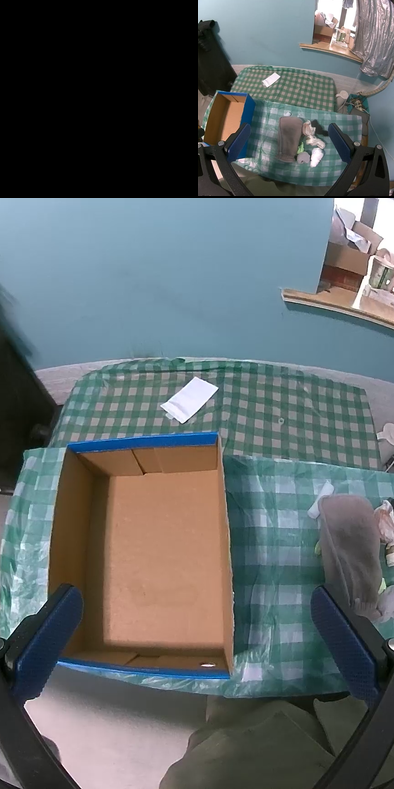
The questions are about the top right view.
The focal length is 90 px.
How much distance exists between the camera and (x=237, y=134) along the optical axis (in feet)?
0.25

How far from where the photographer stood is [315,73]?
1.02 metres

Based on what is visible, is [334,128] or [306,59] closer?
[334,128]

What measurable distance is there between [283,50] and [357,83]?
0.97 m

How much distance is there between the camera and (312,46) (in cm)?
71.7

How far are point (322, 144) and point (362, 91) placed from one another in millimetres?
1175

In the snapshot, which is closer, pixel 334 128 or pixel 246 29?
pixel 334 128

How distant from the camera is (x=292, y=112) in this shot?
47.0cm

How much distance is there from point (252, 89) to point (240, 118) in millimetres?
578

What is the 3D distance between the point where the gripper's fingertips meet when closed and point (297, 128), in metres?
0.28

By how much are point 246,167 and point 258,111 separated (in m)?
0.31

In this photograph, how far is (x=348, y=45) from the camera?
2.509ft

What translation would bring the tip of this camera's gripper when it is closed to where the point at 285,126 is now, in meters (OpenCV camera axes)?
(-0.038, 0.087, 0.263)

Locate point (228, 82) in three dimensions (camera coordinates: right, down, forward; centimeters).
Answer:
(-100.2, -23.3, 109.8)

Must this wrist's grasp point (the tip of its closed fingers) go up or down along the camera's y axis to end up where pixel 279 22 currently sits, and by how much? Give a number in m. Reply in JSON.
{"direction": "up", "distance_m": 0.646}

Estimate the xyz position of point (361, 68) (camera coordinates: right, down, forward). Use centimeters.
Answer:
(57.9, -25.5, 63.1)

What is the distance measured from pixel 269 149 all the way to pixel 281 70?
33.90 inches

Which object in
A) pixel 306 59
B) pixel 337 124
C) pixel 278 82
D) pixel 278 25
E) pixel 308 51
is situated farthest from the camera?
pixel 278 82

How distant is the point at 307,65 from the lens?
0.96m

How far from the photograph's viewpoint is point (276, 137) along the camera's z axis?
404mm

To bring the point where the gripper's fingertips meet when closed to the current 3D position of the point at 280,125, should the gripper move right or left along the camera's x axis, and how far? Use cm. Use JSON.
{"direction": "left", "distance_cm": 5.9}

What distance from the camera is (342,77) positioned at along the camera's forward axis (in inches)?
38.49

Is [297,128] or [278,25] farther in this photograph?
[278,25]

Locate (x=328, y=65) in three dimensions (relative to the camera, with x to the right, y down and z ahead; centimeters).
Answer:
(34.2, -33.4, 89.7)

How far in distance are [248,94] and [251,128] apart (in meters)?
0.18

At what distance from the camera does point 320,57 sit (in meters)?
0.82

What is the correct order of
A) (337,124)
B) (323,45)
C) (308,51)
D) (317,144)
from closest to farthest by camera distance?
(317,144), (337,124), (323,45), (308,51)
